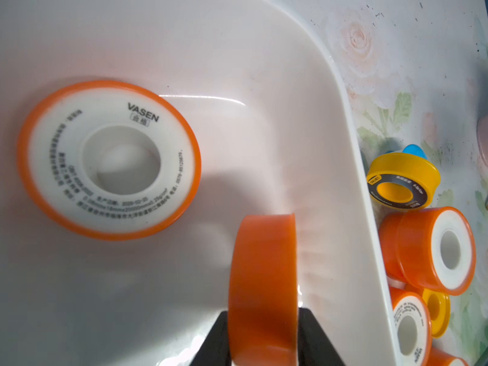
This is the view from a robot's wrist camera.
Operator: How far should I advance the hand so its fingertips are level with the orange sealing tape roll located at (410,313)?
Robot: 63 millimetres ahead.
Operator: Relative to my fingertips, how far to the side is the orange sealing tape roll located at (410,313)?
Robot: 138 millimetres to the right to line up with the orange sealing tape roll located at (410,313).
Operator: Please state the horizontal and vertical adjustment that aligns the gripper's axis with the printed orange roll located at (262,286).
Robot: Move the gripper 1 millimetre to the left and 29 millimetres up.
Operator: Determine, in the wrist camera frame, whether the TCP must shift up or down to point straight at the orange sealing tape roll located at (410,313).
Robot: Direction: down.
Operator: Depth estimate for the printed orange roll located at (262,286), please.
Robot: Estimated at 72 millimetres.
